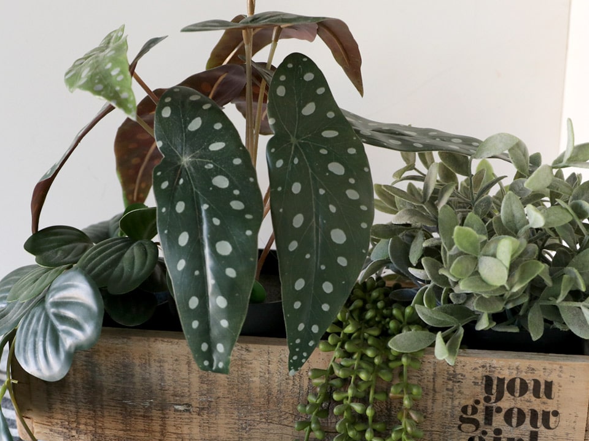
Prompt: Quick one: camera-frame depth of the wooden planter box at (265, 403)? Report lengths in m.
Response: 0.76 m

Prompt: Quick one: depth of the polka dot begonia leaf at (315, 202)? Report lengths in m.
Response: 0.67 m

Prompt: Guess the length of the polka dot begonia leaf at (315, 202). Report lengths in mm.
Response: 209 mm

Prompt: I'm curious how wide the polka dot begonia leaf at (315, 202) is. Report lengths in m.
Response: 0.07 m

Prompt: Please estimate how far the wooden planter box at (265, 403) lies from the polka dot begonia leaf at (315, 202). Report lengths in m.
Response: 0.18 m

